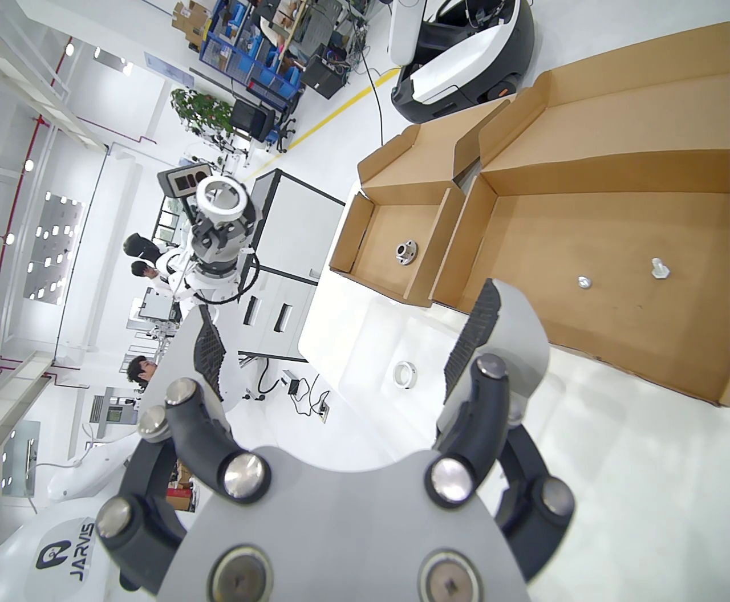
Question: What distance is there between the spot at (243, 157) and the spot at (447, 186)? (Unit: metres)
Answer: 4.91

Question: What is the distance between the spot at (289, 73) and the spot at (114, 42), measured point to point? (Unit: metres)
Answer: 2.40

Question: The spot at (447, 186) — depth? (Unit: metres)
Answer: 0.48

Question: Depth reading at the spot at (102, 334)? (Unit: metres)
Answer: 5.14

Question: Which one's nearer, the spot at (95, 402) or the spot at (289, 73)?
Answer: spot at (289, 73)

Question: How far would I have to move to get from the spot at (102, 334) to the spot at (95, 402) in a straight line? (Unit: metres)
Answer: 1.25

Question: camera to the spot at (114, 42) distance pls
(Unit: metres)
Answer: 3.40

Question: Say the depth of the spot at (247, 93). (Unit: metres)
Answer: 4.24

